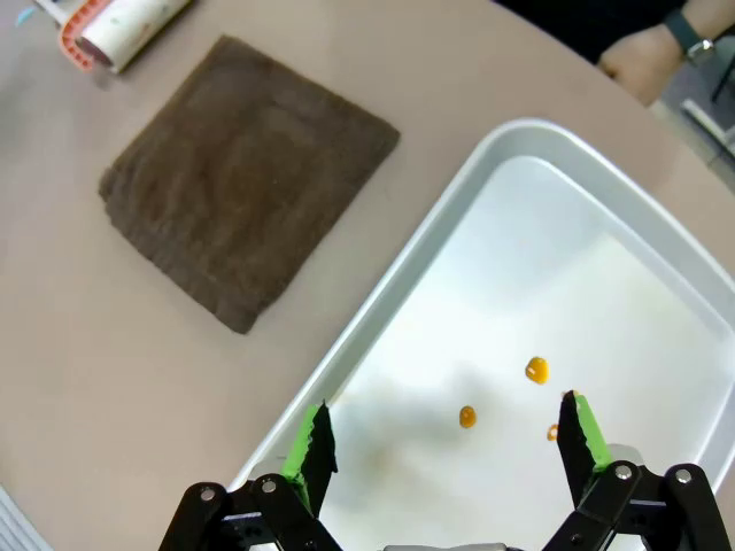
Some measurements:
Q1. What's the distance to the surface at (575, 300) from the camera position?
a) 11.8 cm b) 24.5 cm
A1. b) 24.5 cm

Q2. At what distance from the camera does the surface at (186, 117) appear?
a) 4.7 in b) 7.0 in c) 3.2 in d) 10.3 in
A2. d) 10.3 in

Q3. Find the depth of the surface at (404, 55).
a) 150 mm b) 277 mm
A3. b) 277 mm

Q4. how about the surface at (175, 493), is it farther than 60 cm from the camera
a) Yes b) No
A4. b) No

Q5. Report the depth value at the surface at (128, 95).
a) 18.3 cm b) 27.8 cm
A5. b) 27.8 cm

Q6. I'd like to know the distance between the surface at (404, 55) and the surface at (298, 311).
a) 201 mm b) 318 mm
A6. a) 201 mm

